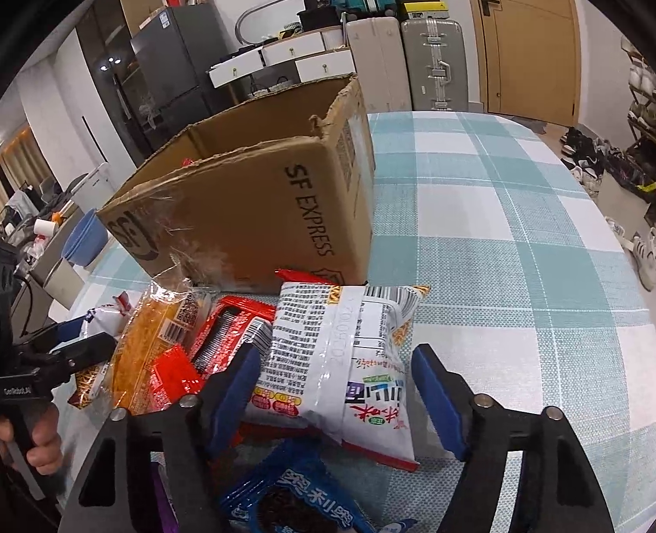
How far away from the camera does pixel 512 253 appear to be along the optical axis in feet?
0.52

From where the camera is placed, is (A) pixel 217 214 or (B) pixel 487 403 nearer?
(B) pixel 487 403

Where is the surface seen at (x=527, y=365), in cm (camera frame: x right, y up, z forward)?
(10.8, -5.2, 10.6)

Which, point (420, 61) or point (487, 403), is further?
point (420, 61)

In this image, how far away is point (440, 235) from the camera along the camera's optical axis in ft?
0.60

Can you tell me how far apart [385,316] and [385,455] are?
0.06 meters

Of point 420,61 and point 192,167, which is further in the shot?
point 420,61

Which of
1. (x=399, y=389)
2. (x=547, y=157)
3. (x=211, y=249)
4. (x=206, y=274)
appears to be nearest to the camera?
(x=399, y=389)

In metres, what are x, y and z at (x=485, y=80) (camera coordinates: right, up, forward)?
(1.176, 1.458, 1.385)

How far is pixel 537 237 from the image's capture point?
160 millimetres

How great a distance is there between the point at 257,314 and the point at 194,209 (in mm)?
67

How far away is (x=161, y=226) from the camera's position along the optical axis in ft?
0.47

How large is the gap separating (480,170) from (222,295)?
0.27 meters

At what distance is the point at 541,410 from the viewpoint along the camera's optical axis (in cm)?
8.7

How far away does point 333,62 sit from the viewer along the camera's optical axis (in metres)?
1.26

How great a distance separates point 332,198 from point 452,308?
0.10 metres

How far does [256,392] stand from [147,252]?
150 millimetres

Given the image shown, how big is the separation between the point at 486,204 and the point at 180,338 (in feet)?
0.81

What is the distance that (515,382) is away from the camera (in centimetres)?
10.3

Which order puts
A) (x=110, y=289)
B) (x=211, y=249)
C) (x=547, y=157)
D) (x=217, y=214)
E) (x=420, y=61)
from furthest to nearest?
1. (x=420, y=61)
2. (x=110, y=289)
3. (x=547, y=157)
4. (x=211, y=249)
5. (x=217, y=214)

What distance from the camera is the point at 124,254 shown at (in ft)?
1.04

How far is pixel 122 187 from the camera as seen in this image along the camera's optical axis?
0.17 m

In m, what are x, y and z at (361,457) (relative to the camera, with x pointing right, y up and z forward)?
(0.015, -0.089, 0.100)
